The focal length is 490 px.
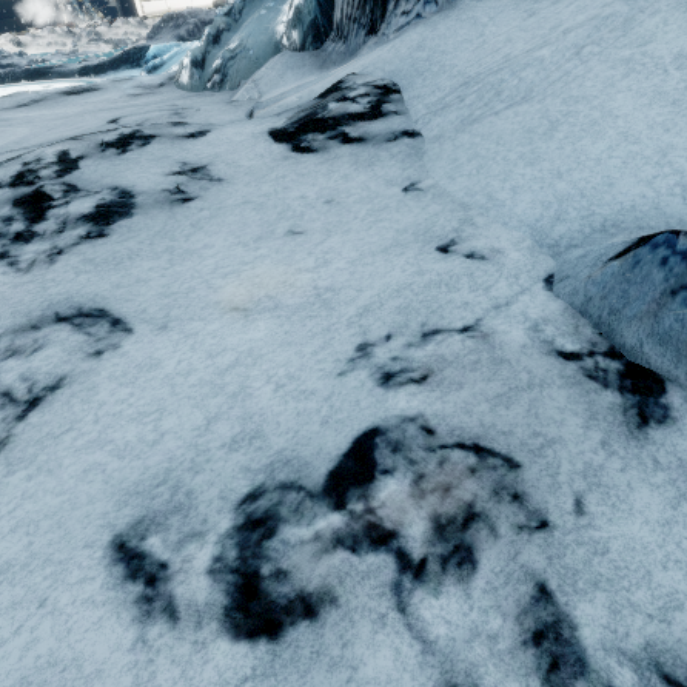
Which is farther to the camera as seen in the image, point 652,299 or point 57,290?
point 57,290

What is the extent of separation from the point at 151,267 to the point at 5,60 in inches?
1199

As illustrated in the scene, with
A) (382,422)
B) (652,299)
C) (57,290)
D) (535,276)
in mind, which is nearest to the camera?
(382,422)

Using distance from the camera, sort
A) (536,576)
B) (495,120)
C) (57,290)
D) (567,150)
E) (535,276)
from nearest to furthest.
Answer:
(536,576), (535,276), (57,290), (567,150), (495,120)

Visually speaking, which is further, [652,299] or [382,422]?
[652,299]

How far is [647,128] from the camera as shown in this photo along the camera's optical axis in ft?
12.6

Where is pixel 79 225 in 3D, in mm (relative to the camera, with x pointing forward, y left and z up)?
(4277, 2291, 1003)

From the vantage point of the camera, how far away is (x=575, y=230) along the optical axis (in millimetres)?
3305

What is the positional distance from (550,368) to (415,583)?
1253 mm

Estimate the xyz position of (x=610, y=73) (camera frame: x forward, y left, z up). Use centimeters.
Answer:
(467, -237, 239)

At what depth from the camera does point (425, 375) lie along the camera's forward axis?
2.34 m

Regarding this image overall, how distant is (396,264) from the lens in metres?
3.42

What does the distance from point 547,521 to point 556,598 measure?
0.90ft

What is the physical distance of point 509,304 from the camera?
110 inches

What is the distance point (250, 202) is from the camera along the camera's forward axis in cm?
468

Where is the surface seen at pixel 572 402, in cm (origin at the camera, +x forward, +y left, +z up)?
(217, -99, -27)

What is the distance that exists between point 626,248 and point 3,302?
3829 millimetres

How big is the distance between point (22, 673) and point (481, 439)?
178 centimetres

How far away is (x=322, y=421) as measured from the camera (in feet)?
7.12

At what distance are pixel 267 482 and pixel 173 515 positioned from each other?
1.25 ft

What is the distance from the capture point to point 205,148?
19.5ft

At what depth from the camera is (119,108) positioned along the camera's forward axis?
11160mm

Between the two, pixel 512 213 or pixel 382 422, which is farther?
pixel 512 213
